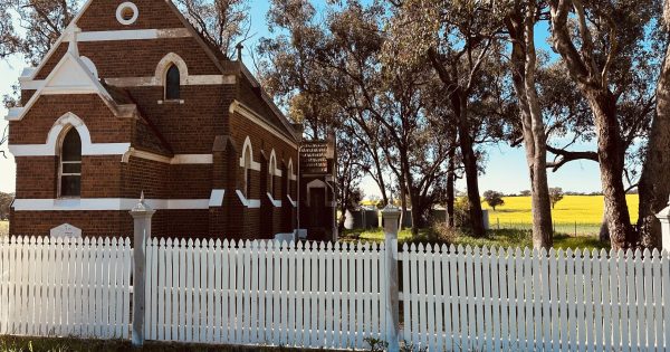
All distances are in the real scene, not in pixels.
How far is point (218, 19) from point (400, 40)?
21101mm

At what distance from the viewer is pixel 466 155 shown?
2844 centimetres

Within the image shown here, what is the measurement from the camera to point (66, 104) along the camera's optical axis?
13367 millimetres

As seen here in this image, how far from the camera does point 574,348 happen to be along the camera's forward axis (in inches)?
284

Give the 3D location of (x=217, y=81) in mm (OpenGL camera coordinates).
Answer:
(-3894, 3137, -15844)

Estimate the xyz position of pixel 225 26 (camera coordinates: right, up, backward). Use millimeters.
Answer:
(-7758, 10555, -33812)

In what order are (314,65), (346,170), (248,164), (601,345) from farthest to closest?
(346,170) > (314,65) > (248,164) > (601,345)

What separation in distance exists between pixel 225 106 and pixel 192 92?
1251 millimetres

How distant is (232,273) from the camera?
8383 millimetres

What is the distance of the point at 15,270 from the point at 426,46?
41.4 ft

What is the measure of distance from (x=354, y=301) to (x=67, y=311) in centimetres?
522

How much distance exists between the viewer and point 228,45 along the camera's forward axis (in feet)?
112

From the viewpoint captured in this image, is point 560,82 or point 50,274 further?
point 560,82

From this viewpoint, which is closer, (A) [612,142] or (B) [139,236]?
(B) [139,236]

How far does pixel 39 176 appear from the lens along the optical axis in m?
13.4

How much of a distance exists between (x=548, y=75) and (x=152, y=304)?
3011cm

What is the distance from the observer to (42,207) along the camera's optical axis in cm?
1341

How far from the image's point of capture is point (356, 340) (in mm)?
7953

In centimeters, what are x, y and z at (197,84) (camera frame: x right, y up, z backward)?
(-459, 305, -1595)

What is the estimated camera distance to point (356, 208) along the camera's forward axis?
51094mm

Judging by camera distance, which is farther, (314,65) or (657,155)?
(314,65)

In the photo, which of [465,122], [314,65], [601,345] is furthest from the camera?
[314,65]

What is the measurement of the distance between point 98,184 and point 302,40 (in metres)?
23.8
